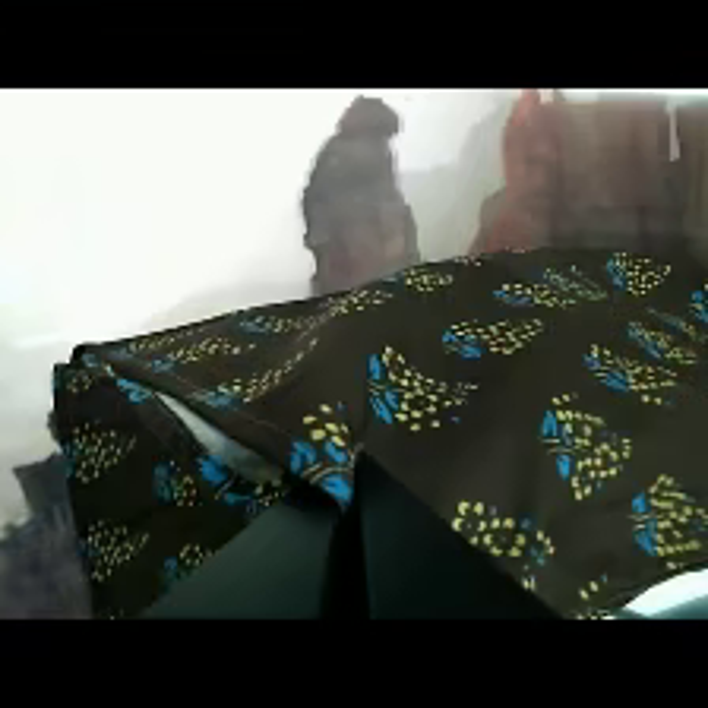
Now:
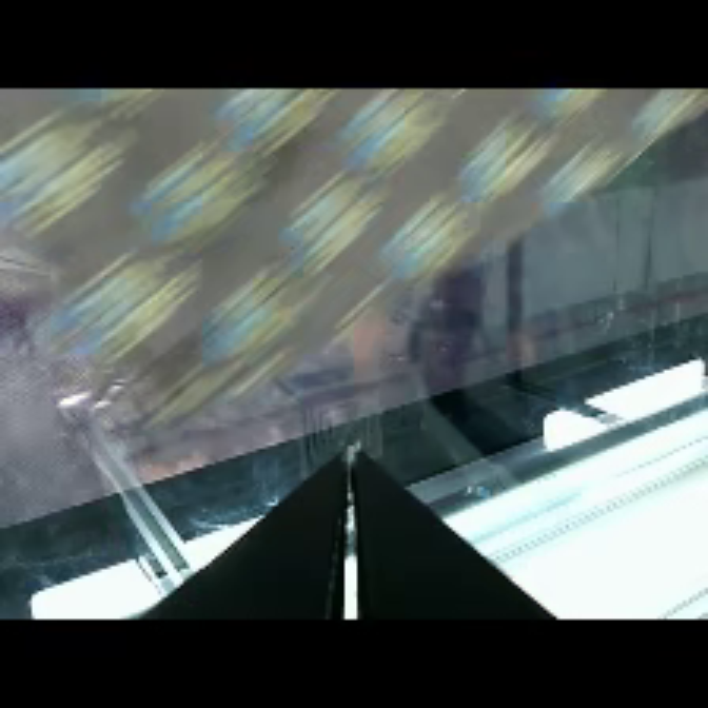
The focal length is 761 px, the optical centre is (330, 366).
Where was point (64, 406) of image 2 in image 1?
out of view
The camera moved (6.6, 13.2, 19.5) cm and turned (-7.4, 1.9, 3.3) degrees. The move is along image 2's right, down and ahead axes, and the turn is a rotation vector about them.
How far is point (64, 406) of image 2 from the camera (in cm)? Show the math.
Same point in image 1: out of view, so can't triangulate
Depth by eye ≈ 25.9 cm
